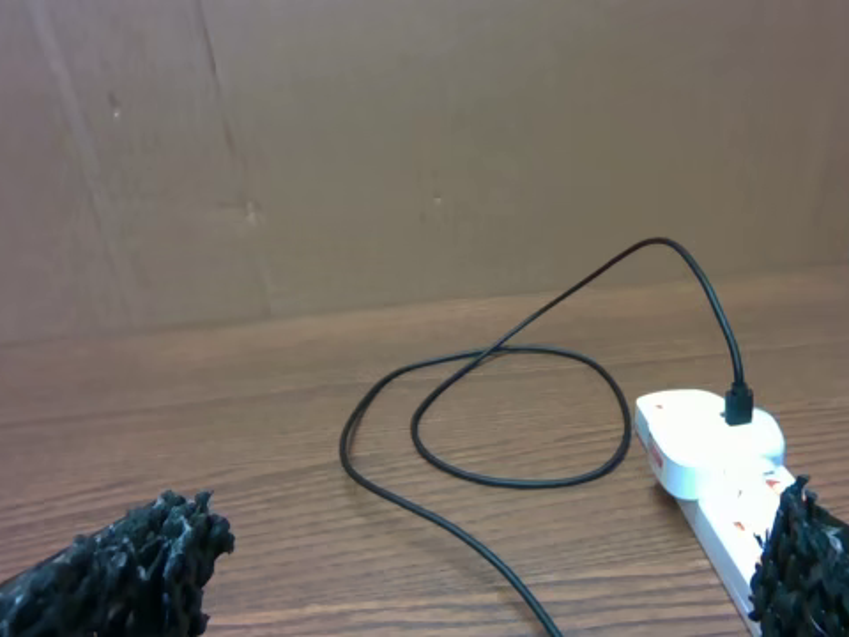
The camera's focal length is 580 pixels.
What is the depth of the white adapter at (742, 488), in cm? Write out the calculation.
Actual size ≈ 6.0 cm
Endpoints: (688, 522), (783, 464)
Size in the image = √((783 - 688)² + (522 - 464)²) = 111 px
Distance from the camera = focal length · actual size / size in the image = 580 · 6.0 / 111 = 31.4 cm
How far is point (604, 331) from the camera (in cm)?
54.8
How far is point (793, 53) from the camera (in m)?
0.568
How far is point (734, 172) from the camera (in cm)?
61.2
